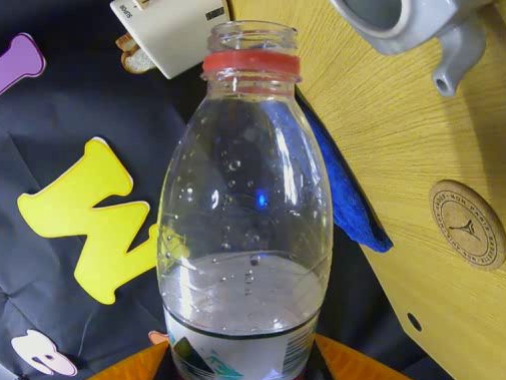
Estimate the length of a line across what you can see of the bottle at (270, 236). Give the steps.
Actual size ≈ 5.7 cm
Edges: (159, 231), (332, 239)
Size in pixels = sqrt((332 - 159)^2 + (239 - 231)^2) = 173 px
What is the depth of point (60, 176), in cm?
58.8
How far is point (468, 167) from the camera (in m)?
0.197
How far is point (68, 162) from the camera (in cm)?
58.2
